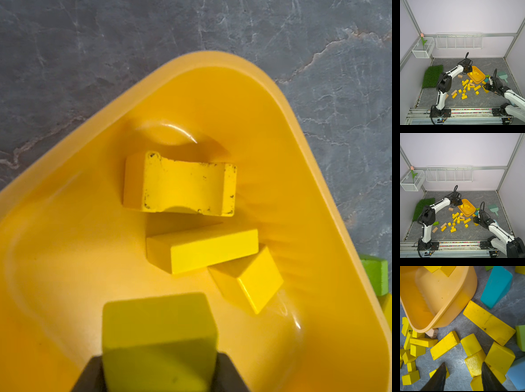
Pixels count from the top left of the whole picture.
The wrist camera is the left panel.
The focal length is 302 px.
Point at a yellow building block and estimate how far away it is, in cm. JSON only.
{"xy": [156, 342], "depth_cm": 7.5}
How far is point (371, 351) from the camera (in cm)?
19.7
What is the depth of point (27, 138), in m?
0.154
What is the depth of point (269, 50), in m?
0.216
